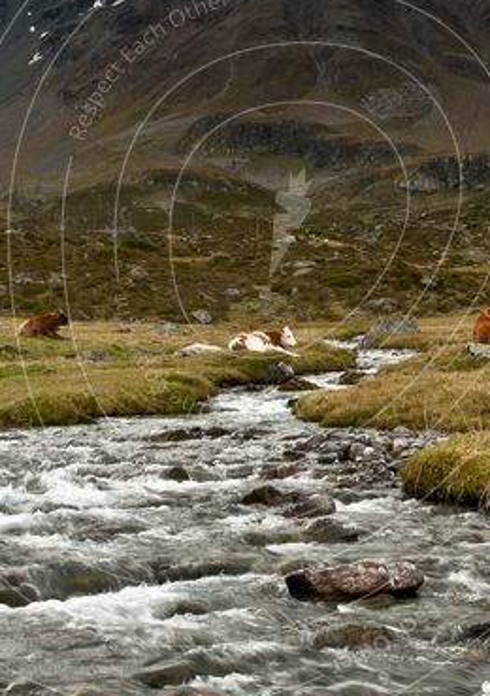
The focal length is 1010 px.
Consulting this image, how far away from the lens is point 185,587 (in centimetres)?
1630

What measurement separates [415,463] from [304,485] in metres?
2.72

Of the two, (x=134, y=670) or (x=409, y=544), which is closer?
(x=134, y=670)

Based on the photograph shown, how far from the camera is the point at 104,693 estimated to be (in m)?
11.9

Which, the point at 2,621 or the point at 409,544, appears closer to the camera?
the point at 2,621

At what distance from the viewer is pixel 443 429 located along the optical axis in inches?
1210

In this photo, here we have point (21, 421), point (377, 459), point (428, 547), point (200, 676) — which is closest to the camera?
point (200, 676)

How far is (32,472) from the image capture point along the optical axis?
26.7 m

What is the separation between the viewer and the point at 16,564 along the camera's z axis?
17.4 metres

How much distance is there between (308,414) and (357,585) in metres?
21.2

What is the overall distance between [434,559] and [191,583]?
14.2 ft

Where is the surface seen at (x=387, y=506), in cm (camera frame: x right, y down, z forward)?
(312, 345, 2235)

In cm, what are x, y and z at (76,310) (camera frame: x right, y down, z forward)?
(-1309, -297, 7965)

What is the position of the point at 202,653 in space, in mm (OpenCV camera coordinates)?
(-521, 3833, 13129)

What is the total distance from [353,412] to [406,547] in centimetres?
1600

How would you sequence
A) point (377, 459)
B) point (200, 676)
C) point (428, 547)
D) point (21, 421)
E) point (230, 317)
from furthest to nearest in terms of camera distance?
1. point (230, 317)
2. point (21, 421)
3. point (377, 459)
4. point (428, 547)
5. point (200, 676)

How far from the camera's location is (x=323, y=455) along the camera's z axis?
28645mm

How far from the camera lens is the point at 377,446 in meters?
29.3

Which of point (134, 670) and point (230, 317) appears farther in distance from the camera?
point (230, 317)

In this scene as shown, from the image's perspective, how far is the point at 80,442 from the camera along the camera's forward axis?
107ft

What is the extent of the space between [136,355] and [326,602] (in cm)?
3838

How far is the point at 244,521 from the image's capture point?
68.5 ft

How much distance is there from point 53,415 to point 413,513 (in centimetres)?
1970
